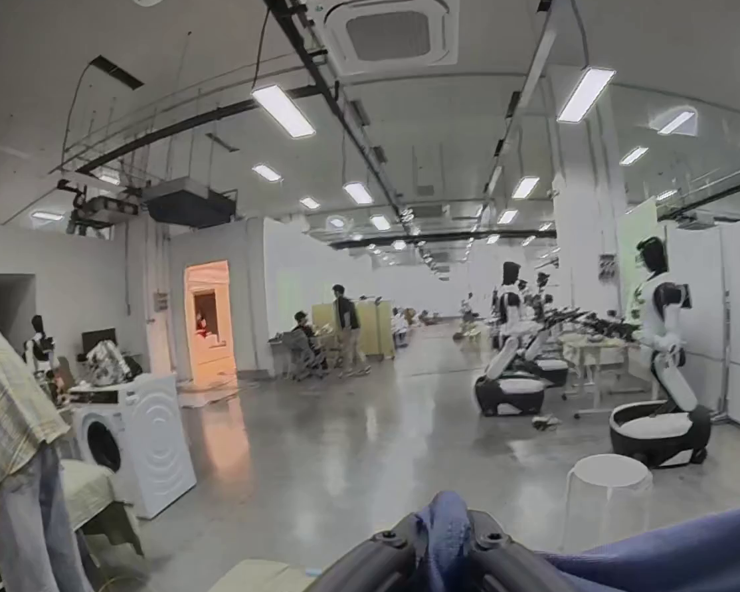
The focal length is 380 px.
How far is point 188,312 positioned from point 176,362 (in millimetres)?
1045

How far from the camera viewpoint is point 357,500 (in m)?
2.132

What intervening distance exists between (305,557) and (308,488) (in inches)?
32.51

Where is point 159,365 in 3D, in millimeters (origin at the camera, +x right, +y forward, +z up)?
(-4180, 6727, -1176)

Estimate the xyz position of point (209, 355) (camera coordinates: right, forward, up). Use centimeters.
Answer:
(-337.6, 746.7, -111.3)

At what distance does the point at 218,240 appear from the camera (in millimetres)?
7230

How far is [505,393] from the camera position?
3378 mm

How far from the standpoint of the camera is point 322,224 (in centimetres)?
851.7

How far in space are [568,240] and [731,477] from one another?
4560mm

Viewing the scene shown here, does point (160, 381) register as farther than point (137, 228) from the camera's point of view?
No

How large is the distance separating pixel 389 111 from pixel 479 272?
3.761 meters

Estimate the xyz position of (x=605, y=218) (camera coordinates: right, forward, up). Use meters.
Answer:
(3.663, 5.176, 1.379)

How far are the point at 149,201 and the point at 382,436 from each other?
215.97 inches

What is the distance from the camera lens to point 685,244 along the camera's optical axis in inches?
114.85

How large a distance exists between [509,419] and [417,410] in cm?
111.8

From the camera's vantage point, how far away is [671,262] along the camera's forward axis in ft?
10.533

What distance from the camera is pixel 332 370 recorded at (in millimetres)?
7072

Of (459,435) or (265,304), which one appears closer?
(459,435)

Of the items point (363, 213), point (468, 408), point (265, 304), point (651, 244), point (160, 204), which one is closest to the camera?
point (651, 244)

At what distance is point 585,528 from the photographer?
1.132 metres

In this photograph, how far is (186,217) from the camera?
21.524 ft

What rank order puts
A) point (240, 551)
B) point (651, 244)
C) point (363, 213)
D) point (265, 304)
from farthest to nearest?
point (363, 213) → point (265, 304) → point (651, 244) → point (240, 551)

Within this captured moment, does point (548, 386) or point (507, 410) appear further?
point (548, 386)
